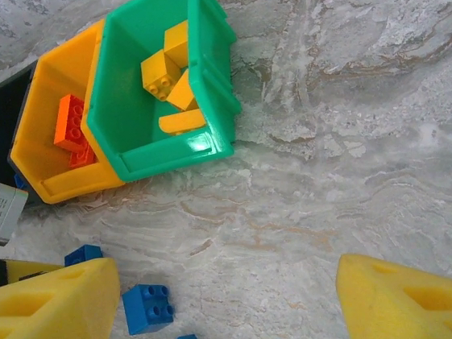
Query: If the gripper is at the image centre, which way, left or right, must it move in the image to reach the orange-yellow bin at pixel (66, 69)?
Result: left
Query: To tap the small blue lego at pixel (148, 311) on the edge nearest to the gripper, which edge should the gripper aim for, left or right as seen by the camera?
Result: right
